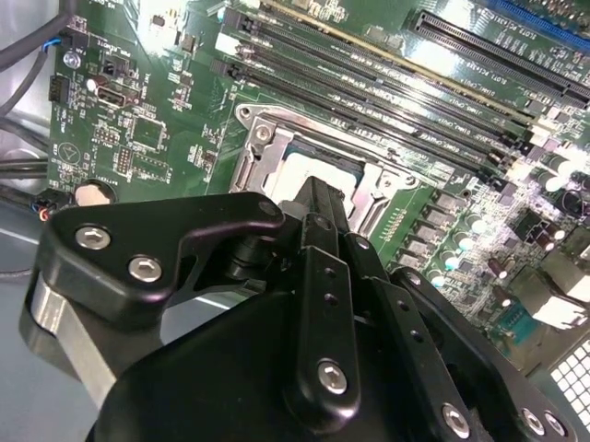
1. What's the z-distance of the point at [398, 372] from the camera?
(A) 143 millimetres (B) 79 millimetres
B
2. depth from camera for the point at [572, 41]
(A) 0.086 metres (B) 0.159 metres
B
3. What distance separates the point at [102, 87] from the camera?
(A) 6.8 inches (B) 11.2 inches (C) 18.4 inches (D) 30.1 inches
A
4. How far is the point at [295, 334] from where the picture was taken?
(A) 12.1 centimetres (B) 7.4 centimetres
B
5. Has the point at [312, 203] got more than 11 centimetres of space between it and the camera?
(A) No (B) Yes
B
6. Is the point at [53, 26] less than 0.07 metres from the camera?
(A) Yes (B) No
B
